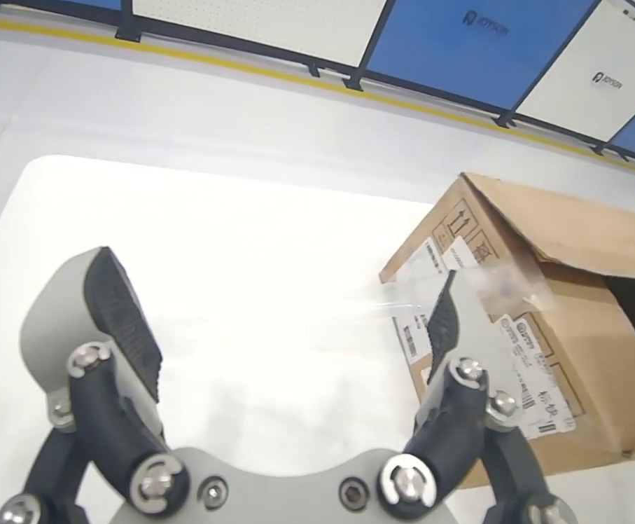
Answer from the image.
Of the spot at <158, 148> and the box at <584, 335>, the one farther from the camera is the spot at <158, 148>.
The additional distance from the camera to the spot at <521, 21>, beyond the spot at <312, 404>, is 2.039 m.
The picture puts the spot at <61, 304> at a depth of 0.075 m.
